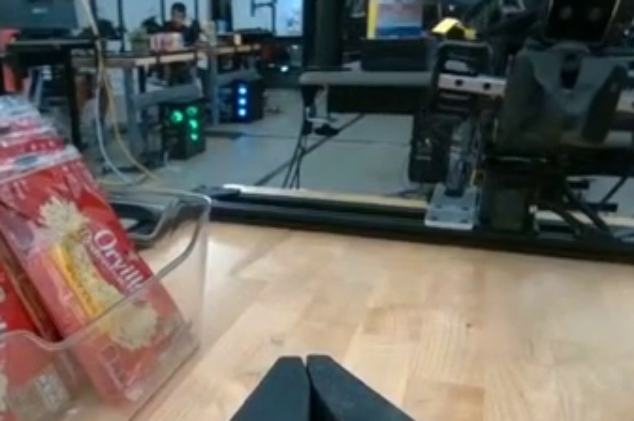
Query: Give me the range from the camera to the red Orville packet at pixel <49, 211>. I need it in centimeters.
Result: Around 39.0 cm.
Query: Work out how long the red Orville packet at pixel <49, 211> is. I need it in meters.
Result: Somewhere around 0.158 m.
